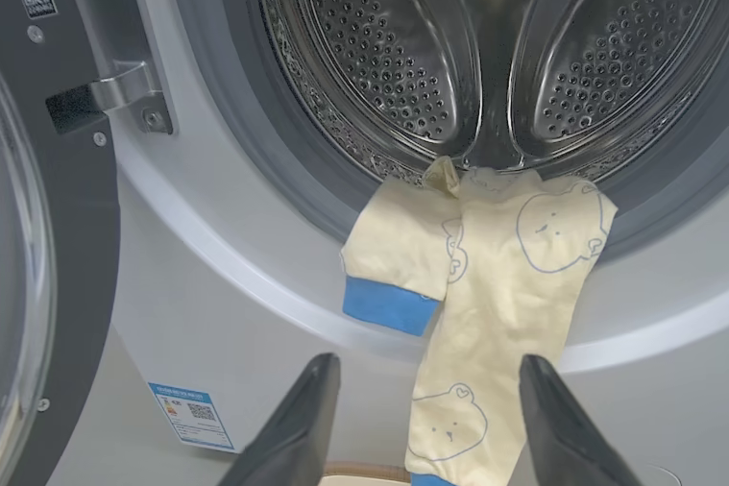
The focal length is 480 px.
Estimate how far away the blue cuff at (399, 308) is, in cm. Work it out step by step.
Real size ≈ 6.0 cm
Edges: (344, 293), (430, 317)
Apparent size = √((430 - 344)² + (317 - 293)²) = 89 px
Distance from the camera = focal length · real size / apparent size = 480 · 6.0 / 89 = 32.4 cm
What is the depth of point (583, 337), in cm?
35.4
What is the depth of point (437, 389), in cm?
34.8
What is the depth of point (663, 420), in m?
0.388
